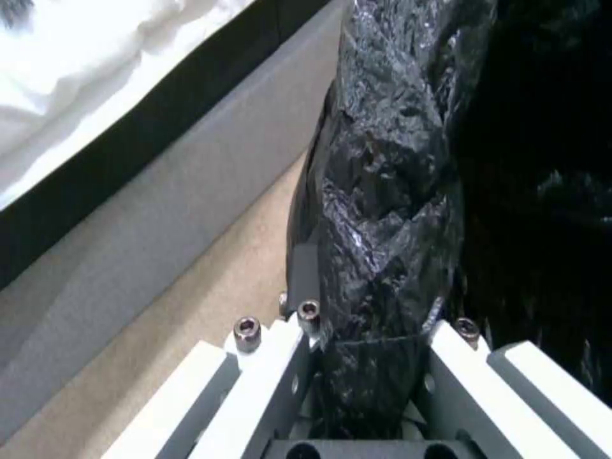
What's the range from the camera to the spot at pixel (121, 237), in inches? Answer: 18.5 inches
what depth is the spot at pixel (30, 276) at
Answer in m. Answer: 0.400 meters
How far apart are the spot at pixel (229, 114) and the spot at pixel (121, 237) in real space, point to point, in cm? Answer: 23.1 centimeters
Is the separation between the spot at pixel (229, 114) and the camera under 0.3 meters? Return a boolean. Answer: False
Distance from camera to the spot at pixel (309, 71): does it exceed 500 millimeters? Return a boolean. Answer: True
